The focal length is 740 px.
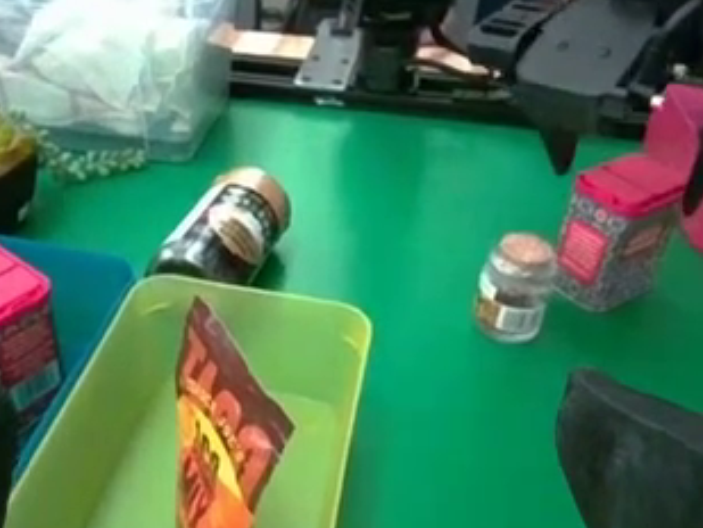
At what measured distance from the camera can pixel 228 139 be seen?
2.188 feet

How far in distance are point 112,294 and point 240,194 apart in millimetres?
117

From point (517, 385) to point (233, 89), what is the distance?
0.437 m

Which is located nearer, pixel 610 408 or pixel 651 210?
pixel 610 408

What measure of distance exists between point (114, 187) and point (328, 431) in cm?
29.6

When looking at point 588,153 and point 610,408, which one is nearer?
point 610,408

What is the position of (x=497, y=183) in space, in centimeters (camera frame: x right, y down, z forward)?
(11.6, -6.6, 63.9)

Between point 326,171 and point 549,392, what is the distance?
0.897ft

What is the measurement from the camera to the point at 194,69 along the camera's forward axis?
591mm

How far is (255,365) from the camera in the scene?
40.9 centimetres

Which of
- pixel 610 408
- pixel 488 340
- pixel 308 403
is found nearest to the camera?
pixel 610 408

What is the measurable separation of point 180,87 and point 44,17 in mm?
120

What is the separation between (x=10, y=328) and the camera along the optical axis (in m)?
0.334

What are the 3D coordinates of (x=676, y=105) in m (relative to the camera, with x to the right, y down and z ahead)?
(0.250, -0.124, 0.634)

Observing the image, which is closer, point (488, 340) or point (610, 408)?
point (610, 408)

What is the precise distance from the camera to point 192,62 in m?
0.580

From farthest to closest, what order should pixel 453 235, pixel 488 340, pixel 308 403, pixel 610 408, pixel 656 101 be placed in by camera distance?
pixel 453 235
pixel 488 340
pixel 308 403
pixel 656 101
pixel 610 408

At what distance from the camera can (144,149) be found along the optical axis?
2.010 ft

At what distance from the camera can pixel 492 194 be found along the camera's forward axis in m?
0.625

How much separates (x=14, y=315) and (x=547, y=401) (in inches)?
11.66

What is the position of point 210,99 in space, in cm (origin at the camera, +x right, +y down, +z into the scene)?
(-12.9, -15.0, 66.2)

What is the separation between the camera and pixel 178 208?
567 mm

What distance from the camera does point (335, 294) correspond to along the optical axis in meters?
0.500
